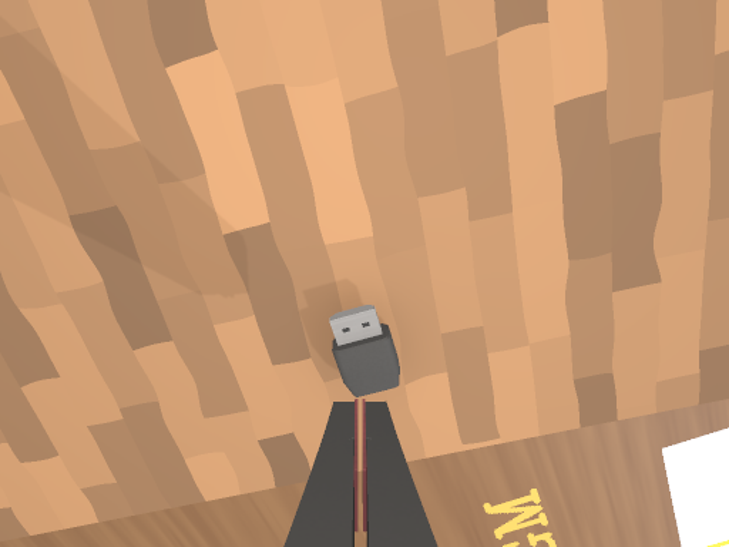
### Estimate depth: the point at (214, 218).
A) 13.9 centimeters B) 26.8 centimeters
A

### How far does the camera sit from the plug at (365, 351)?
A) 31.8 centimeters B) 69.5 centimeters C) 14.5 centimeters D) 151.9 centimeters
C

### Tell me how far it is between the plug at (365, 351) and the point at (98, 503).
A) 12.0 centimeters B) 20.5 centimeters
A

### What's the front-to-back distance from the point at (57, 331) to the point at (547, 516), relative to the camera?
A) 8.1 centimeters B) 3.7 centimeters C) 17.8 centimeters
B

